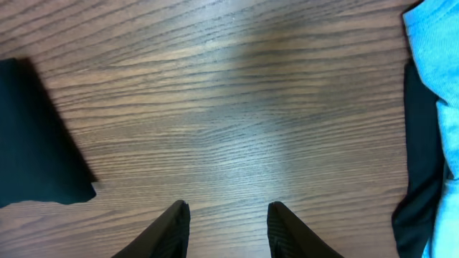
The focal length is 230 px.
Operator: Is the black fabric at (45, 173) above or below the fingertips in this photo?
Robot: In the photo, the black fabric at (45, 173) is above the fingertips.
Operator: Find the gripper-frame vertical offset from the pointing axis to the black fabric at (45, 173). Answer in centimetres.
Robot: The gripper's vertical error to the black fabric at (45, 173), expressed in its own frame, is 6.7 centimetres down.
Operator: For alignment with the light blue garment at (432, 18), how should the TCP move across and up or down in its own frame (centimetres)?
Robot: Shift 13.0 centimetres to the right and 7.3 centimetres up.
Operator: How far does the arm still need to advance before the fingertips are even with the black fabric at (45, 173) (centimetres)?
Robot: 12.0 centimetres along the approach axis.
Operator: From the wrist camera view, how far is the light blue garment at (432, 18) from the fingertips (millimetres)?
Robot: Estimated at 175 millimetres.
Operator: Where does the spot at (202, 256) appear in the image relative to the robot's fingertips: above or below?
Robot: In the image, the spot at (202, 256) is below the robot's fingertips.
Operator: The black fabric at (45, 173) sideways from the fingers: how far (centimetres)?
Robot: Probably 18.5 centimetres to the left.
